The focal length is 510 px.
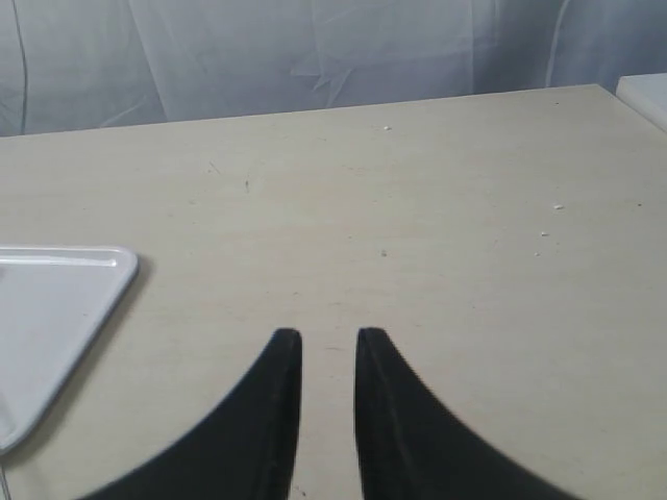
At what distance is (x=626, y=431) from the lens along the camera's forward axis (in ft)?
0.89

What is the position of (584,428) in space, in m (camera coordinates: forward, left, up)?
(0.276, -0.134, -0.107)

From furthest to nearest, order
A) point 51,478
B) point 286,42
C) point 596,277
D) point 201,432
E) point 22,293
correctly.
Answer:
1. point 286,42
2. point 22,293
3. point 596,277
4. point 51,478
5. point 201,432

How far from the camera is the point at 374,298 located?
0.37m

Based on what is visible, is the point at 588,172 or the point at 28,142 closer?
the point at 588,172

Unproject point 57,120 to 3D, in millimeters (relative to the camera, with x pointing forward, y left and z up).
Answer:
(809, 427, 168)

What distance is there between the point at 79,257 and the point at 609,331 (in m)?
0.40

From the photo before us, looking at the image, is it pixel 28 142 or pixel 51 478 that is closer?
pixel 51 478

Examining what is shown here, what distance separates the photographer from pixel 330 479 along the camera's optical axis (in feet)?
0.87

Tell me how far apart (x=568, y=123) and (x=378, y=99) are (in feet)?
0.97

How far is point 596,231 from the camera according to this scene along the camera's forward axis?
413 mm

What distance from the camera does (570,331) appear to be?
0.33 metres

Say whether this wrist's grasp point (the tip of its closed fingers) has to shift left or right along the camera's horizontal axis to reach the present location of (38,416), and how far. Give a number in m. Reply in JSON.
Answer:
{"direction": "left", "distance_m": 0.171}

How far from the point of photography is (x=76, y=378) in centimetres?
33.2

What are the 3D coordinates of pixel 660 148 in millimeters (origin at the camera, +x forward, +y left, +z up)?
(514, -326, 79)

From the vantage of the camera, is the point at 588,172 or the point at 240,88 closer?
the point at 588,172

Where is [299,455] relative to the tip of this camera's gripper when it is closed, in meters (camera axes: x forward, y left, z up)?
(0.156, 0.017, -0.090)

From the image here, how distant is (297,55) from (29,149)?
372mm

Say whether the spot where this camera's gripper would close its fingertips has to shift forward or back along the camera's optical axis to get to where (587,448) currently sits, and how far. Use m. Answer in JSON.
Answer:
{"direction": "forward", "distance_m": 0.147}

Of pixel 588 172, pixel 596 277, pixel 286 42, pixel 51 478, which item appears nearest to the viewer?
pixel 51 478

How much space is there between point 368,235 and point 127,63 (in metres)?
0.52

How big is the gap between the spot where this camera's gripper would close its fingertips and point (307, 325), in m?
0.24

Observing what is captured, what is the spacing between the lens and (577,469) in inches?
10.18

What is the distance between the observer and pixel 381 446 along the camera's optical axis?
0.08 meters

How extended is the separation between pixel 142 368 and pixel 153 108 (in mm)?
556

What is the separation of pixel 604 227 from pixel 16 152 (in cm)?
64.7

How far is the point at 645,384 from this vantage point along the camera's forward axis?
0.29 m
